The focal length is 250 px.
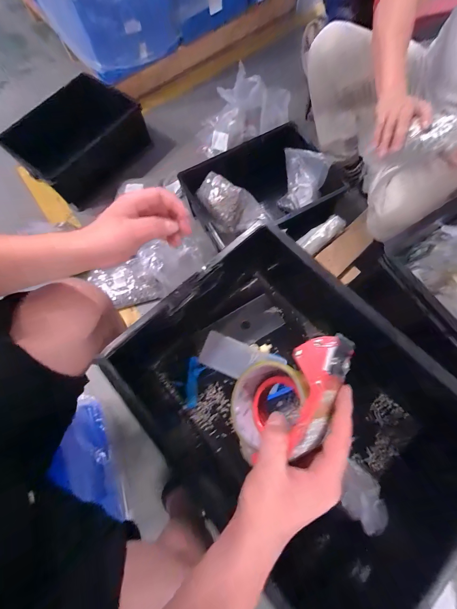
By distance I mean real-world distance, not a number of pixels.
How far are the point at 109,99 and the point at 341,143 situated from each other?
887 mm

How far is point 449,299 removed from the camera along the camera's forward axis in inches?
25.73

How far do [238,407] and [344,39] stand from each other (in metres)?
0.918

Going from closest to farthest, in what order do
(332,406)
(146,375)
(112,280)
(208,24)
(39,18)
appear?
1. (332,406)
2. (146,375)
3. (112,280)
4. (208,24)
5. (39,18)

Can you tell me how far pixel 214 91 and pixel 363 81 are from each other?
0.728 meters

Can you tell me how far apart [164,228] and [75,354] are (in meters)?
0.249

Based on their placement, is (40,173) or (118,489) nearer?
(118,489)

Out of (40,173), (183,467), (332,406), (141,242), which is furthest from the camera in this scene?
(40,173)

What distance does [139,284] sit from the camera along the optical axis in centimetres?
87.1

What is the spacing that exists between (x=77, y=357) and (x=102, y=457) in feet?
1.492

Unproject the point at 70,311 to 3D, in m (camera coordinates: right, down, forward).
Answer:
(-0.234, 0.011, 0.370)

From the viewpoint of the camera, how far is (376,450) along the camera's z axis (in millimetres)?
450

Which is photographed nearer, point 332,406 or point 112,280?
point 332,406

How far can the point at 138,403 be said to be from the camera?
1.157ft

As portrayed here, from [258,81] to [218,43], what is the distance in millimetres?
780

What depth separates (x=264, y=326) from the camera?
0.519 meters

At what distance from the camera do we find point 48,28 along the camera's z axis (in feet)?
4.708

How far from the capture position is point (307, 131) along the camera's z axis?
1008 mm

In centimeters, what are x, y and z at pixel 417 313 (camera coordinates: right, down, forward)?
(47.1, 2.2, 62.2)

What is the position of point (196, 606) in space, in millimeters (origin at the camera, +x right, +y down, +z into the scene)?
(-27, 255, 210)

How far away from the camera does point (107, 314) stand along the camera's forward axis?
41.4 centimetres

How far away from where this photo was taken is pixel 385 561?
1.083ft

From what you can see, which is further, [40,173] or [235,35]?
[235,35]
